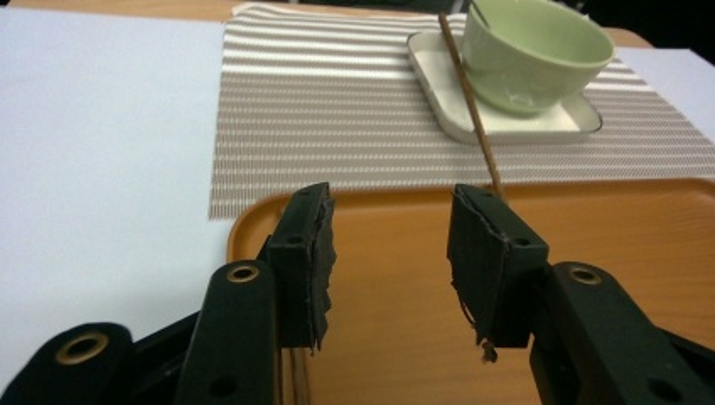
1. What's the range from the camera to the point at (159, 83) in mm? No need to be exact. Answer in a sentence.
The camera is separated from the point at (159, 83) by 279 millimeters.
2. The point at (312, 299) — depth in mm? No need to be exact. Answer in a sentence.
The distance from the camera to the point at (312, 299) comes out to 80 millimeters.
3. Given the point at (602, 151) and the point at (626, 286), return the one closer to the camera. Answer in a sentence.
Measured from the camera, the closer of the point at (602, 151) and the point at (626, 286) is the point at (626, 286).
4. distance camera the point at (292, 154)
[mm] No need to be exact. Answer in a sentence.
Measured from the camera, the point at (292, 154) is 253 millimeters away.
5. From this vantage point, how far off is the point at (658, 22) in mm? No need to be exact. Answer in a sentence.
The scene depth at the point at (658, 22) is 1143 millimeters.
